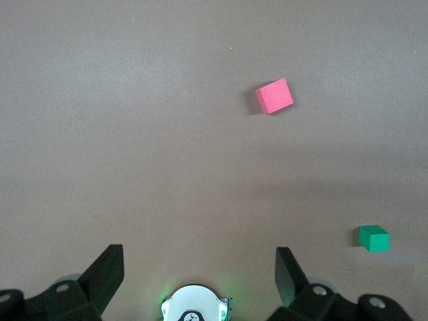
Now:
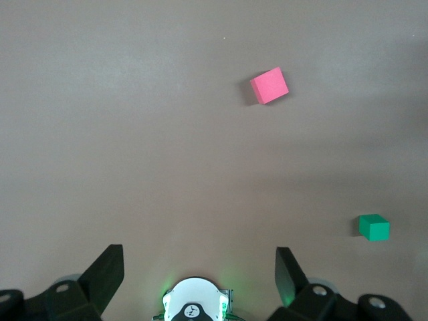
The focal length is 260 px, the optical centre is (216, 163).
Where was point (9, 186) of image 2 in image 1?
[11, 188]
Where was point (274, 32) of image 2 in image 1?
[280, 44]
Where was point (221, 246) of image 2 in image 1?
[222, 253]
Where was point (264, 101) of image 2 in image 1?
[269, 111]
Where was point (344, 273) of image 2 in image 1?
[343, 284]
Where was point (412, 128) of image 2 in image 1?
[413, 141]
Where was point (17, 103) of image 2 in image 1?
[22, 106]
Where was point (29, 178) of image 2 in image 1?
[31, 180]
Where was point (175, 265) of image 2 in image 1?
[175, 271]
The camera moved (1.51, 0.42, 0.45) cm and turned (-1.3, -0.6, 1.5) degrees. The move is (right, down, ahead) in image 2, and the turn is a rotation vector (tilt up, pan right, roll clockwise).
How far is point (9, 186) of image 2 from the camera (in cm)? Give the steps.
In image 1: (11, 188)
Lens distortion: small
Without the rotation = (11, 188) rotated by (1.3, 0.6, -1.5) degrees = (16, 187)
Parallax in x = 16 - 9 = 7 px, too small to triangulate
Depth by eye ~ 67.3 cm
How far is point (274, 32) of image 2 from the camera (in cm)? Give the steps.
In image 1: (280, 44)
Lens distortion: small
Without the rotation = (280, 44) rotated by (1.3, 0.6, -1.5) degrees = (280, 35)
Parallax in x = 280 - 274 = 6 px, too small to triangulate
Depth by eye ~ 58.8 cm
